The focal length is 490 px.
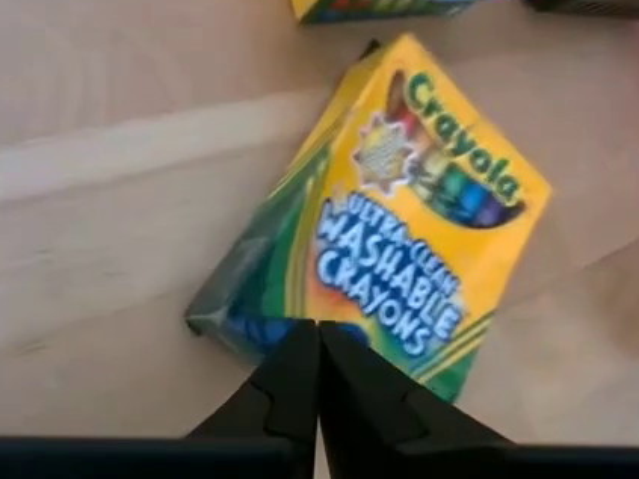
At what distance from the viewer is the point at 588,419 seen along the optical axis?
0.661 feet

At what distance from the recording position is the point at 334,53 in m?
0.159

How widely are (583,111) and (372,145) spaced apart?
144 mm

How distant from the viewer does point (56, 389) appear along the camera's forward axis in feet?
0.348

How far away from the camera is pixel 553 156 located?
211 millimetres

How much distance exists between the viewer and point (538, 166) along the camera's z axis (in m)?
0.205

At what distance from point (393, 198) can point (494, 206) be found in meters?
0.034

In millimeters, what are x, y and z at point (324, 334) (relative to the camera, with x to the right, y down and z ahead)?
(1, 19, 97)

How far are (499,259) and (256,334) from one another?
74 mm

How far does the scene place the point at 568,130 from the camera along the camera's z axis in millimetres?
218

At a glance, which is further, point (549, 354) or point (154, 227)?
point (549, 354)

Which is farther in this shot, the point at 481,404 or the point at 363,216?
the point at 481,404

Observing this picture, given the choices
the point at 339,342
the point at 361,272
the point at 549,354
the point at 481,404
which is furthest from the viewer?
the point at 549,354

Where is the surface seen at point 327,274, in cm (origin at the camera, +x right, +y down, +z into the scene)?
(0.1, 0.8, 11.6)

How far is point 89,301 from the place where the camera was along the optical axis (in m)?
0.112

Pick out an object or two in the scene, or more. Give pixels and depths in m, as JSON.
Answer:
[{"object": "yellow-and-green crayon box", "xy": [399, 237], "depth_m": 0.126}]

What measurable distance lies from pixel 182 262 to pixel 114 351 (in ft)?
0.092

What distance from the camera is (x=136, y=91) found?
0.409ft
